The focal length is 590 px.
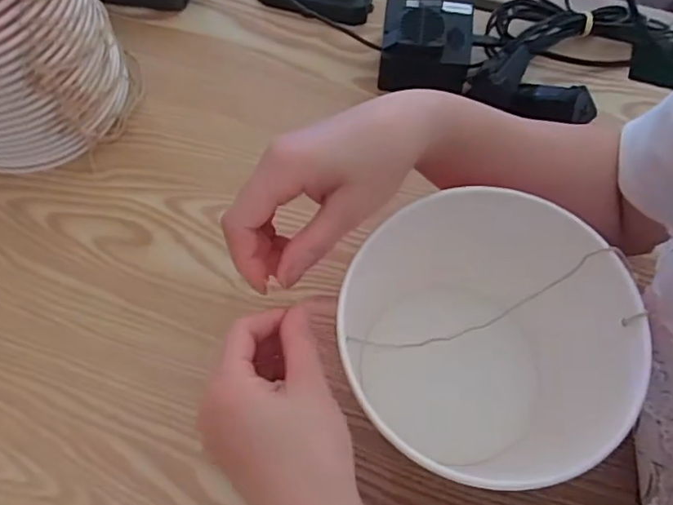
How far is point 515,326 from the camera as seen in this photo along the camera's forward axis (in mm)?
420

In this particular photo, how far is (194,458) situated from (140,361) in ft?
0.27

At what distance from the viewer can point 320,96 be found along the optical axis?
527 millimetres

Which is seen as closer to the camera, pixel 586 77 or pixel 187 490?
pixel 187 490

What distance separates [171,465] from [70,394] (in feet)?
0.30

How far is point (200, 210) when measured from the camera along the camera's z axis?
48.2 centimetres

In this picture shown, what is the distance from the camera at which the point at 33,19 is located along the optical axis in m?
0.38

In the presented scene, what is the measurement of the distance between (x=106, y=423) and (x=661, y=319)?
1.211ft

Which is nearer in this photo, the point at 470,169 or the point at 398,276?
the point at 470,169

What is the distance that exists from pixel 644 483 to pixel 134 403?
34.6cm

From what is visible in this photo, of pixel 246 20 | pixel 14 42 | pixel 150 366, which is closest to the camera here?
pixel 14 42

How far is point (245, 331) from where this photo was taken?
0.974 ft

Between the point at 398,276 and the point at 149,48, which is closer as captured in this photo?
the point at 398,276

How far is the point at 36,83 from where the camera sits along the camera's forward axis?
0.41 meters

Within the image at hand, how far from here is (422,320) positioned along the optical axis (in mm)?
437

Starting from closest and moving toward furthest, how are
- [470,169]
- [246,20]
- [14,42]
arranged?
[470,169] → [14,42] → [246,20]

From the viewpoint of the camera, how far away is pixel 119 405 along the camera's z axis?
1.375 ft

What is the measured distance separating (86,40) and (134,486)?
0.32 metres

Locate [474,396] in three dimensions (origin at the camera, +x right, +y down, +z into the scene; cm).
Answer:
(9.8, 10.2, 41.3)

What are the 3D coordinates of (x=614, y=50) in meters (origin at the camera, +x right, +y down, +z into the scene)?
(0.260, -0.188, 0.547)

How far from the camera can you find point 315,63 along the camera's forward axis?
54.0 centimetres

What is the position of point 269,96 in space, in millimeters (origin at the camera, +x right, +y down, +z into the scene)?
(-59, -139, 523)

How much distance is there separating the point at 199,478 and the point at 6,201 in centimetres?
27.6
